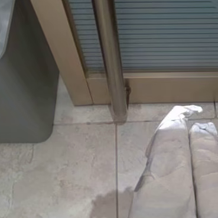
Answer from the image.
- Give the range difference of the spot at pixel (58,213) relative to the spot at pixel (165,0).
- 8.1 inches farther.
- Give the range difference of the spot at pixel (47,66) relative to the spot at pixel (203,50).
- 5.0 inches farther.
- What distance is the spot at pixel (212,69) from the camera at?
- Looks like 26.8 inches.
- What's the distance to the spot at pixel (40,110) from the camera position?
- 27.4 inches from the camera.
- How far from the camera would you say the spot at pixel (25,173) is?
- It's roughly 30.7 inches from the lens.
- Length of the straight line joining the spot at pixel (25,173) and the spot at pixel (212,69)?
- About 16.3 inches.
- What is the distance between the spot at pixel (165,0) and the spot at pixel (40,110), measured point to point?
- Estimated: 11.7 inches.
